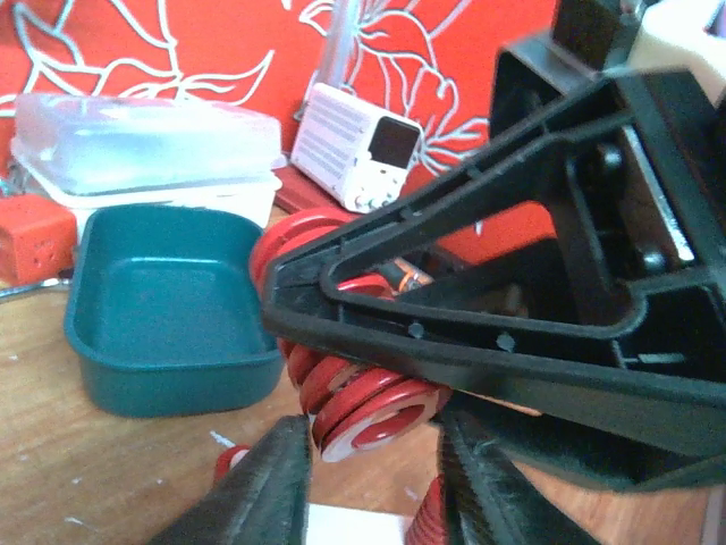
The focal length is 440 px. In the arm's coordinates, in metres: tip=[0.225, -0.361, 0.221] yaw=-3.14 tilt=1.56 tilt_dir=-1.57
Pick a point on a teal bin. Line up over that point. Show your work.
Teal bin: pixel (162, 326)
Going straight down, the gripper lands at: (374, 433)
Offset right in the image ≈ -0.146 m
Offset up in the image ≈ 0.265 m
Image right, in the arm's axes = (cos(yaw), sin(yaw)) = (cos(-3.14), sin(-3.14)) = (-1.000, -0.002)
Image up, in the arm's axes = (-sin(yaw), cos(yaw)) = (0.002, -1.000)
Move = offset right · image right + offset up · image up = -0.146 · (-1.000, -0.002) + 0.265 · (0.002, -1.000) = (0.147, -0.265) m
Goal = tip + move = (0.225, -0.361) + (0.147, -0.265) = (0.372, -0.626) m
Length of the move = √(0.147² + (-0.265)²) = 0.303 m
Already lined up (within 0.02 m)? 0.303 ≥ 0.02, so no
